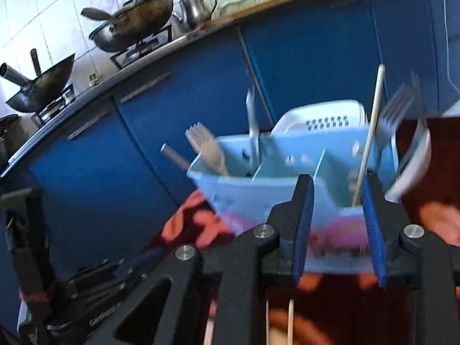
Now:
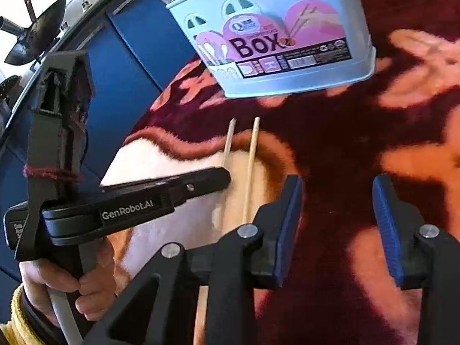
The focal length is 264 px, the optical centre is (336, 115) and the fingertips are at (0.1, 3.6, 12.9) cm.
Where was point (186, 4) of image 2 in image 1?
[215, 186]
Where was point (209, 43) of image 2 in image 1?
[237, 222]
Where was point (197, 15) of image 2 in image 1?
[226, 195]
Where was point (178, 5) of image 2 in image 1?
[204, 182]
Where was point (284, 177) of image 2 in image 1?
out of view
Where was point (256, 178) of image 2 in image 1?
out of view
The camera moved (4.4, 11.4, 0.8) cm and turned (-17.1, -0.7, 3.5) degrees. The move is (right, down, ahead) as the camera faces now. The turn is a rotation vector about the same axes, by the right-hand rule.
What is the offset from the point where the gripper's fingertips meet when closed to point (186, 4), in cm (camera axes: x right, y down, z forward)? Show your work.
Match in image 1: (215, 186)
Lens distortion: too large to triangulate
Estimated depth ≈ 21.4 cm
Right of the camera ≈ -14.9 cm
Down from the camera ≈ -11.1 cm
From the fingertips = (right, down, depth) - fingertips = (-14.9, -11.1, 21.4) - (0.1, 3.6, 12.9) = (-15.0, -14.7, 8.5) cm
If I closed now, would that point be between the fingertips? no
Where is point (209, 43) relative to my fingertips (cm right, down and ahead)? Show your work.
Match in image 1: (237, 222)
Lens distortion: too large to triangulate
Estimated depth ≈ 24.9 cm
Right of the camera ≈ -13.5 cm
Down from the camera ≈ -7.6 cm
From the fingertips = (right, down, depth) - fingertips = (-13.5, -7.6, 24.9) - (0.1, 3.6, 12.9) = (-13.6, -11.2, 12.0) cm
If I closed now, would that point be between the fingertips? no
